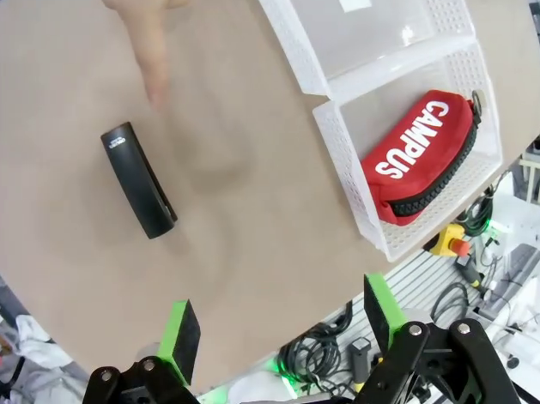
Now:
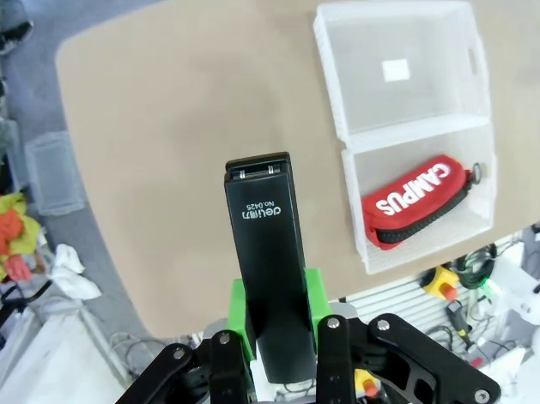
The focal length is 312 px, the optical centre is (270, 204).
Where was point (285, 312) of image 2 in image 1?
moved
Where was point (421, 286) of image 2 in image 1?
[427, 249]
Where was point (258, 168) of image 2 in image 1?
moved
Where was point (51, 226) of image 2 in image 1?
[3, 299]
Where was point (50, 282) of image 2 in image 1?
[23, 359]
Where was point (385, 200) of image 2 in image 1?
[385, 161]
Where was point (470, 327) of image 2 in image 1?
[481, 275]
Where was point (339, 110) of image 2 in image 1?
[306, 47]
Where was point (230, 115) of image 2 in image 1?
[148, 98]
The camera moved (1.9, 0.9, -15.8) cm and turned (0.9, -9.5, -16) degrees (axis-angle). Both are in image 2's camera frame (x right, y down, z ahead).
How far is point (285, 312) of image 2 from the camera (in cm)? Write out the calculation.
In image 1: it moved, so can't triangulate
Estimated depth ≈ 13.1 cm
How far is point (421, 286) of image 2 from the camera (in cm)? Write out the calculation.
In image 1: (427, 249)
Lens distortion: too large to triangulate
Estimated depth ≈ 77.4 cm
